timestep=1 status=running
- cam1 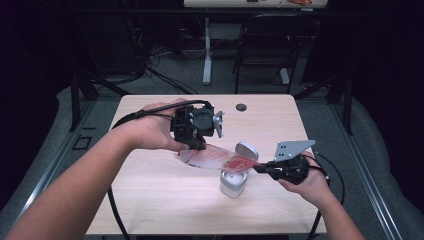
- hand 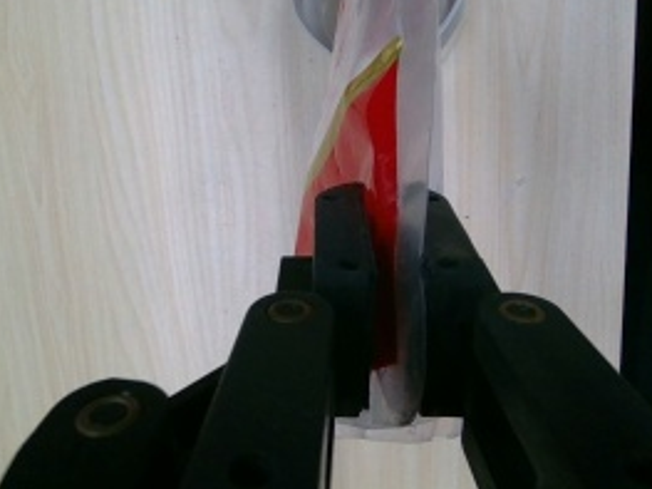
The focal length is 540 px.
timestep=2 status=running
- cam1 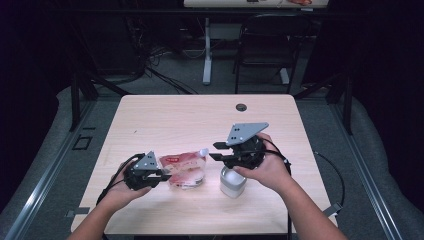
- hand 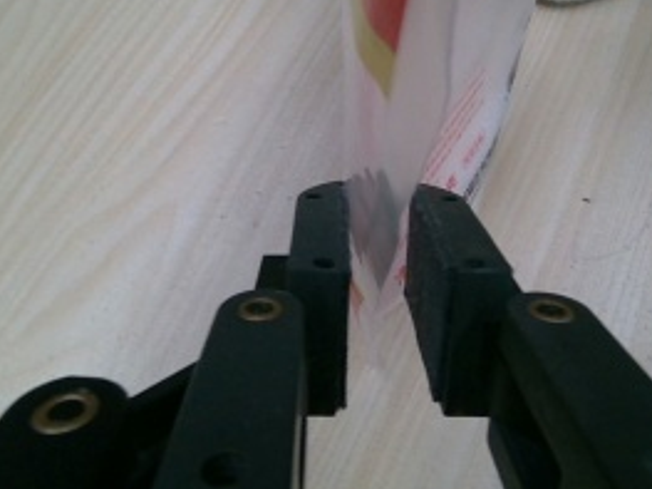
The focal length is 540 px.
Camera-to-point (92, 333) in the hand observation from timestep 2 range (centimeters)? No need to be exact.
19 cm
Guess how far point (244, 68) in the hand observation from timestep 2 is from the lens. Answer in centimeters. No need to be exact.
23 cm
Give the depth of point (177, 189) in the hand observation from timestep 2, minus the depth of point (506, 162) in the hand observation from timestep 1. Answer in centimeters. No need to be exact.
-14 cm
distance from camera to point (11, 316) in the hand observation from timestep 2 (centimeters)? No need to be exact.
19 cm
